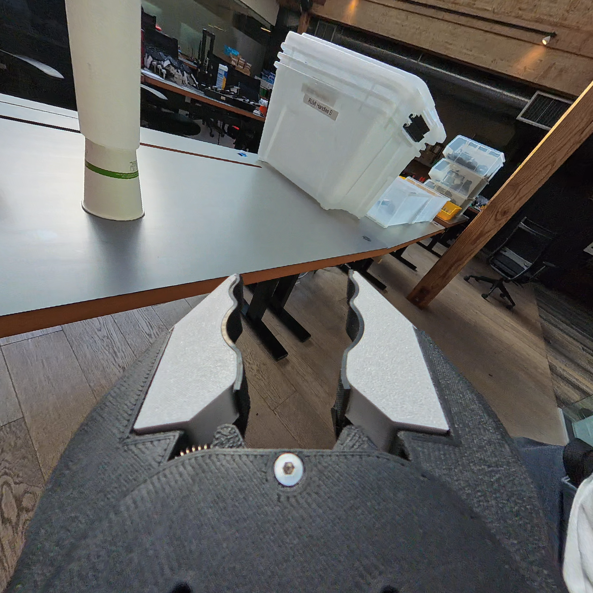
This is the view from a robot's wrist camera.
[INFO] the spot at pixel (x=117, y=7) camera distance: 28.3 centimetres
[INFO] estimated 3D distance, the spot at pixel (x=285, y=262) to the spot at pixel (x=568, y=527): 52.1 centimetres
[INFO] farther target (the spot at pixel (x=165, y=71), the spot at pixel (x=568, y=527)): the spot at pixel (x=165, y=71)
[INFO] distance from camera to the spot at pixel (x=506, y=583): 3.7 centimetres
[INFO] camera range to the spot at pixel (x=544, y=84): 456.4 centimetres
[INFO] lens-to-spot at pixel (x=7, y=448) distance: 69.8 centimetres
